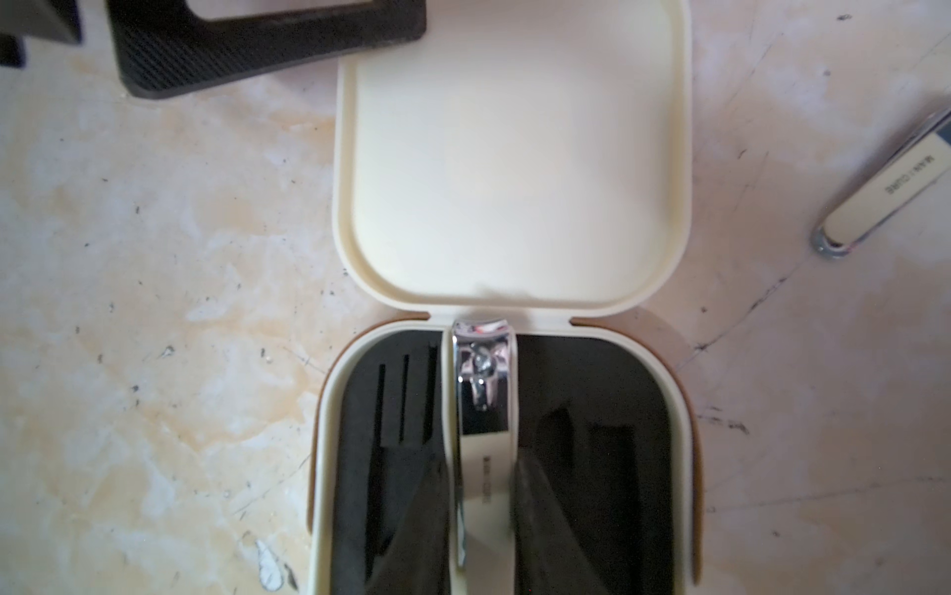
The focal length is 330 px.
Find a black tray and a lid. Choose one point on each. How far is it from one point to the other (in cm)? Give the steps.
Black tray: pixel (617, 386), depth ~ 10.3 cm
Lid: pixel (514, 154), depth ~ 10.7 cm
Gap in the image plane ~ 7.5 cm
Depth gap = 10.7 - 10.3 = 0.4 cm
Total distance = sqrt(gap in the image plane**2 + depth gap**2) = sqrt(7.5**2 + 0.4**2) = 7.5 cm
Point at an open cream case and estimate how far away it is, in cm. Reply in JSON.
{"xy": [325, 463], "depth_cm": 11.1}
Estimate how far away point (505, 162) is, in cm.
10.7
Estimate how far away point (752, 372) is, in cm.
10.7
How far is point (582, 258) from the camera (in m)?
0.11
